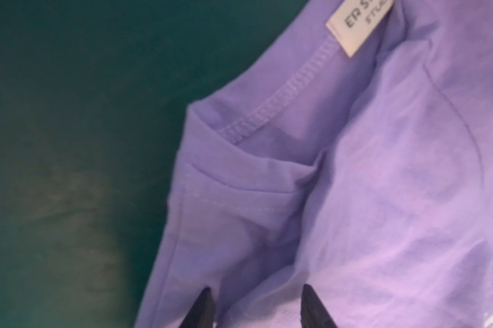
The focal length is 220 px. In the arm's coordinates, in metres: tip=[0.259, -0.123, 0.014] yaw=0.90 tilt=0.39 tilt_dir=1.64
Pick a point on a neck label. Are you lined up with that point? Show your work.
Neck label: pixel (361, 5)
Where the gripper would land: (256, 290)
Error right in the picture ~ 0.041 m
Error up in the picture ~ 0.107 m
Picture right, in the arm's axes = (cos(yaw), sin(yaw)) = (cos(0.90), sin(0.90)) = (0.622, 0.783)
Picture up, in the arm's axes = (-sin(yaw), cos(yaw)) = (-0.783, 0.622)
Move = error right * picture right + error up * picture up = 0.041 * (0.622, 0.783) + 0.107 * (-0.783, 0.622) = (-0.058, 0.099) m
Goal = tip + move = (0.259, -0.123) + (-0.058, 0.099) = (0.201, -0.024) m
Length of the move = sqrt((-0.058)**2 + 0.099**2) = 0.115 m
Lined up (within 0.02 m)? 0.115 >= 0.02, so no
